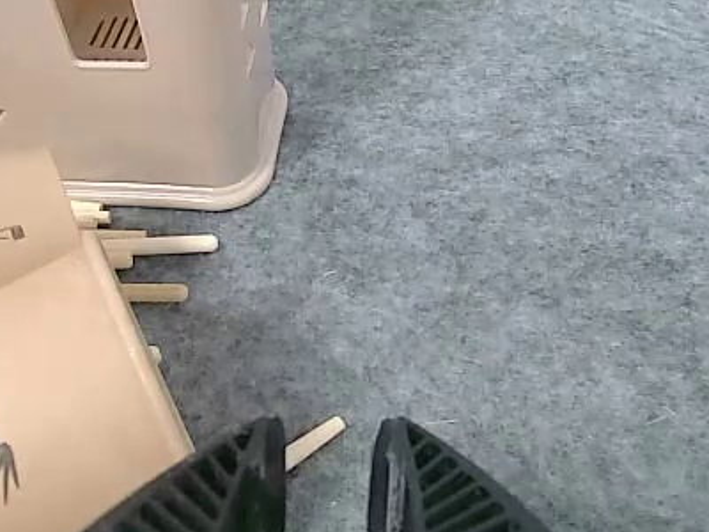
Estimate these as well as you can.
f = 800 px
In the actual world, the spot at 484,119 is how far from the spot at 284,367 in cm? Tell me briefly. ~12.8 centimeters
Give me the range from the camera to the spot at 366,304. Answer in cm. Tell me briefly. It's about 24.1 centimeters away.
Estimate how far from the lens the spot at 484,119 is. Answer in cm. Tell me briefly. The spot at 484,119 sits about 29.7 centimeters away.
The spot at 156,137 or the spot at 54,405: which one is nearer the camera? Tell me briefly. It's the spot at 54,405.
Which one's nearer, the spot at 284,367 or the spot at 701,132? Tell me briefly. Pretty sure it's the spot at 284,367.
